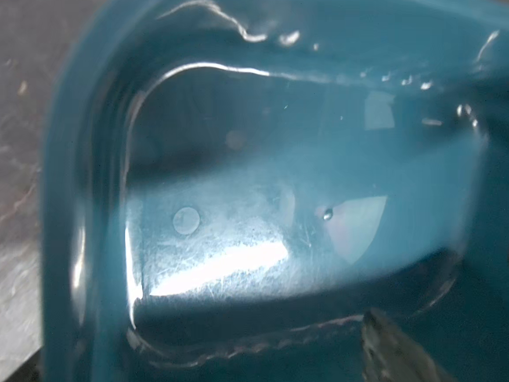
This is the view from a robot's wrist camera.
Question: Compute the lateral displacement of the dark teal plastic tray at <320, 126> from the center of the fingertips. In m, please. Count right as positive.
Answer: +0.048

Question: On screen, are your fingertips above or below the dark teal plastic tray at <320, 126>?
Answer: below

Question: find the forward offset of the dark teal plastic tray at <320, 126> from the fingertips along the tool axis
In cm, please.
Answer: 7.8

